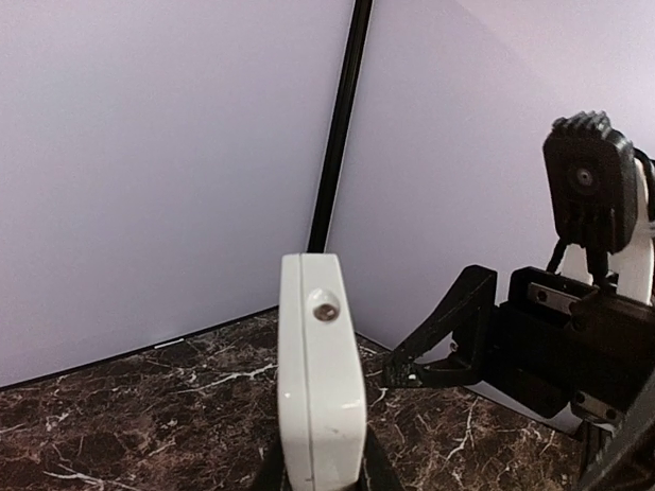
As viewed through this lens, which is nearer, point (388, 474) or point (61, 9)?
point (388, 474)

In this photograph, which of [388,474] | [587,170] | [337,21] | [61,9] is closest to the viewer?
[388,474]

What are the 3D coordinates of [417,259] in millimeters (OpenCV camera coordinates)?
(194, 29, 769)

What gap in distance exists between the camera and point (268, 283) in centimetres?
82.6

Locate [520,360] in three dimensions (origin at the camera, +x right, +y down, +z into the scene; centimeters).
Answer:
(10.6, 6.2, 17.4)

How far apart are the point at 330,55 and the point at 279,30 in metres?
0.165

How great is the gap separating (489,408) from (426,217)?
40.5 centimetres

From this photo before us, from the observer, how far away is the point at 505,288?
65.5 centimetres

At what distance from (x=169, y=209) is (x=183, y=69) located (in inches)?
9.06

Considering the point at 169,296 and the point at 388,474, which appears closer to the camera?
the point at 388,474

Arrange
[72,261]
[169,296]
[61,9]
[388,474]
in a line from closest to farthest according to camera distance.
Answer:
[388,474], [61,9], [72,261], [169,296]

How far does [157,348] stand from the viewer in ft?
1.937

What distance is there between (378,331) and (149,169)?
2.022 ft

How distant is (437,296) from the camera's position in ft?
2.457

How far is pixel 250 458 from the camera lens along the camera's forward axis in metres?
0.404

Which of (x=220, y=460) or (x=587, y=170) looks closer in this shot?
(x=587, y=170)

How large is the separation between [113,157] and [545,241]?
0.740m

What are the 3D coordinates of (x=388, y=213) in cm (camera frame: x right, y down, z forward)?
(13.4, -7.1, 80.0)

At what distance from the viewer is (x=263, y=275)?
80.4 cm

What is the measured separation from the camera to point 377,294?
84.1cm

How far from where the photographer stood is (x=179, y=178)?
0.561 metres

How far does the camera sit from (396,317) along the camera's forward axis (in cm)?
81.7

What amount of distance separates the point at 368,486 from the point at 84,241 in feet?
1.769
